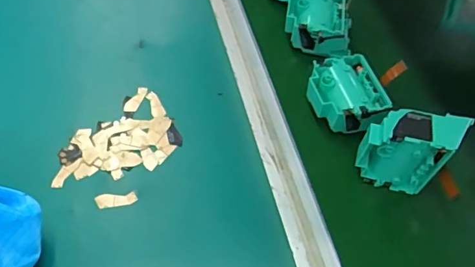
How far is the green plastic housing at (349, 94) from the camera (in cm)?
44.7
